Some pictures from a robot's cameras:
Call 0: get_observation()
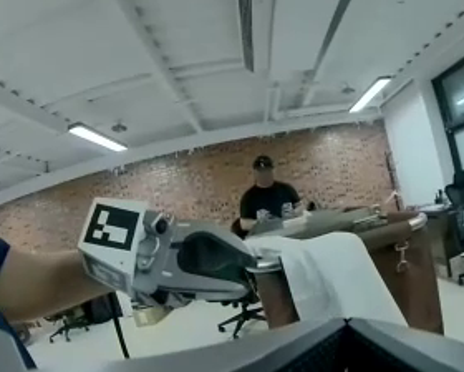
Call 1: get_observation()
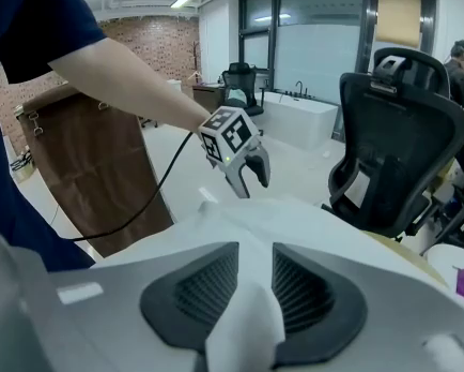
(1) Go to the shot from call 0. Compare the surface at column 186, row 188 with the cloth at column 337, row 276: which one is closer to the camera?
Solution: The cloth at column 337, row 276
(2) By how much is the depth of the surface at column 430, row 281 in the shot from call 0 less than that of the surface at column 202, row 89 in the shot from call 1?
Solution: 2.02 metres
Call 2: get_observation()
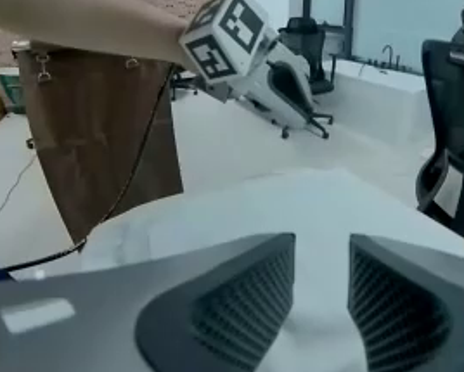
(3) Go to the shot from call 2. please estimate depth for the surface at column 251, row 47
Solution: Around 0.26 metres
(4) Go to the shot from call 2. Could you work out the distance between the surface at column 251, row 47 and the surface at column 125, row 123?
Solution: Around 0.58 metres
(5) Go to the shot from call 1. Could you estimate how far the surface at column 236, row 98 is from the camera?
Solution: Around 1.97 metres
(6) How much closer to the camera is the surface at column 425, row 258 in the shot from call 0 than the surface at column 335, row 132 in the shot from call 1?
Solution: 1.80 metres
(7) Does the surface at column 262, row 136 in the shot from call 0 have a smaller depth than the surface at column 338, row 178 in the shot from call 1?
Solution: No
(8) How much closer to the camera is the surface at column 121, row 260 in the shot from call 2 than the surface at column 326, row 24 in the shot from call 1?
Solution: 1.13 metres
